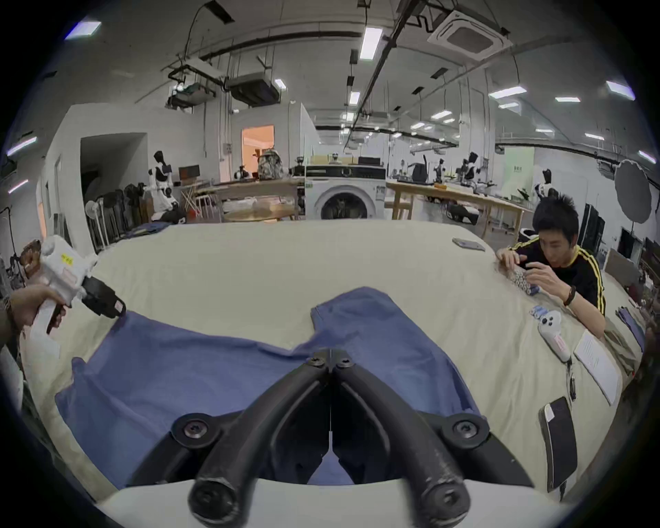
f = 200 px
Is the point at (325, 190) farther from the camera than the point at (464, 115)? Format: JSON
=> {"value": false}
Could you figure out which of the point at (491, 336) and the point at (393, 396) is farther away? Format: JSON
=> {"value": "point at (491, 336)"}
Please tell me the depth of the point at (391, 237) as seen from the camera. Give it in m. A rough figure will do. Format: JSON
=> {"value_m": 0.7}
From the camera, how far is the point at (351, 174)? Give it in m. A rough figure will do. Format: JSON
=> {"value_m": 1.3}
